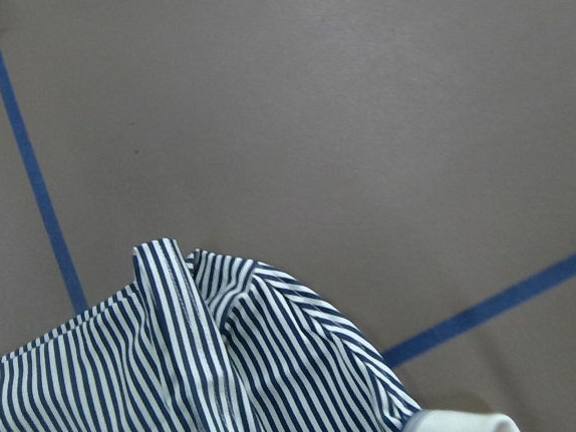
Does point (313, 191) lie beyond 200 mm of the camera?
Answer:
Yes.
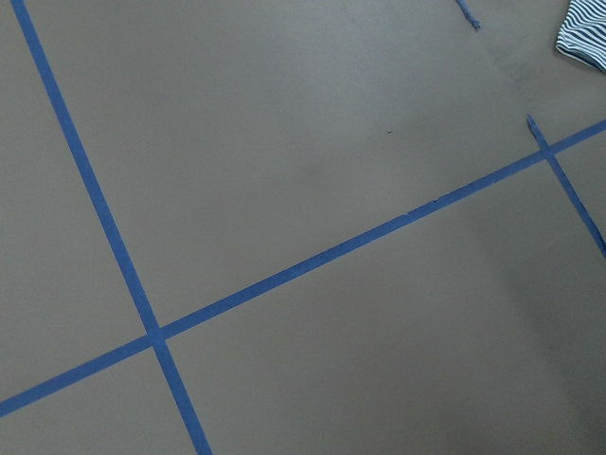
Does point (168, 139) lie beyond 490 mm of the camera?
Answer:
No.
